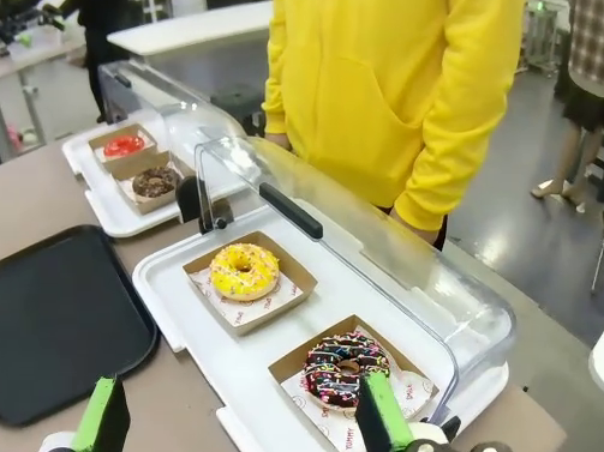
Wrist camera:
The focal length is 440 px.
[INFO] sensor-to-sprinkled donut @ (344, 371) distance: 443 mm
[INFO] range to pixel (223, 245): 665 mm
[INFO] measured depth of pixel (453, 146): 554 mm
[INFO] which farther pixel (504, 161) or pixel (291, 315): pixel (504, 161)
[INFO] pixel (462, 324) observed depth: 347 mm
